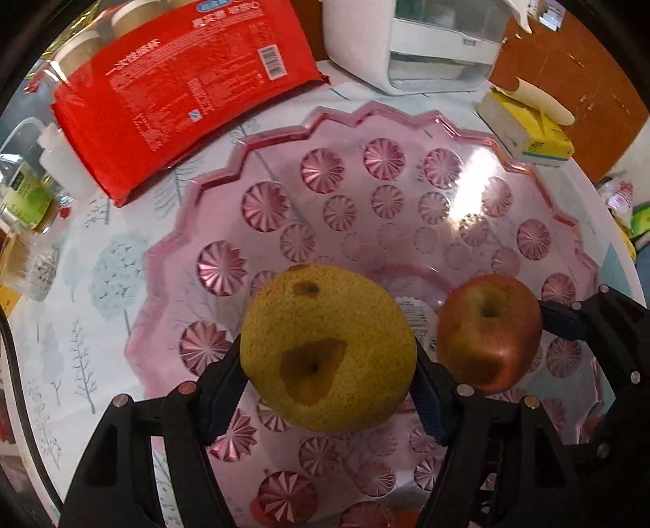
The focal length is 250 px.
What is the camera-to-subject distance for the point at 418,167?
0.154 meters

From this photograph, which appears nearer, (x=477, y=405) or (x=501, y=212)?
(x=477, y=405)

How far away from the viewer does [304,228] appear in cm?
15.2

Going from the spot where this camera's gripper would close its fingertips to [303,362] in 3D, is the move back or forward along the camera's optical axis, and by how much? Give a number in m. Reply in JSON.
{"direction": "back", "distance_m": 0.053}

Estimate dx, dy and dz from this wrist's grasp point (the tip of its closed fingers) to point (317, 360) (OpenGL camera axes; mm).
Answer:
(-2, 7, 53)

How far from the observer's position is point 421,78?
0.778 ft

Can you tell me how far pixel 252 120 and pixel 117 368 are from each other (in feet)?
0.929

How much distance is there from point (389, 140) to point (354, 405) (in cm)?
15.6

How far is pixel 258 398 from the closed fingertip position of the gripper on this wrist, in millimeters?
47

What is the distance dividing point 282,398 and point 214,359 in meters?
0.048

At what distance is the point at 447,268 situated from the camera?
0.164 metres

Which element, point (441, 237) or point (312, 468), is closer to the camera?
point (312, 468)

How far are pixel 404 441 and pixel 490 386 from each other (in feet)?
0.201

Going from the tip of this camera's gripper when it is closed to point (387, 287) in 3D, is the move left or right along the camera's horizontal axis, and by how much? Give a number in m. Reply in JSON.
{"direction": "right", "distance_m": 0.042}

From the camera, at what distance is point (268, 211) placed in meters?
0.139

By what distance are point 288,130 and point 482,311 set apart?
14.6cm

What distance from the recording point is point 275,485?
0.084 meters

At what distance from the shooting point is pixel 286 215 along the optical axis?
0.145 metres

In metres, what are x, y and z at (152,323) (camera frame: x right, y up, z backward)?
(-0.077, -0.022, -0.092)

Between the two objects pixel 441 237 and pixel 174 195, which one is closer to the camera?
pixel 441 237

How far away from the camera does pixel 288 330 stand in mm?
77

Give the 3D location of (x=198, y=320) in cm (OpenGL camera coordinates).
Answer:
(-6.1, -2.2, -10.9)

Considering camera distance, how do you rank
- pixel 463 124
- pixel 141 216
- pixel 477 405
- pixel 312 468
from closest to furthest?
1. pixel 477 405
2. pixel 312 468
3. pixel 141 216
4. pixel 463 124

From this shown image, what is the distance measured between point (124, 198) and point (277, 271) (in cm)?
19.3

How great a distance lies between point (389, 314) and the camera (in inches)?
3.33

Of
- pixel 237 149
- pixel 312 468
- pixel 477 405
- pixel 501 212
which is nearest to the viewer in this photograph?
pixel 477 405

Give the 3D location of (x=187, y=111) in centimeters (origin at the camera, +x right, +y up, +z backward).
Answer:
(-12.7, 15.3, -17.1)
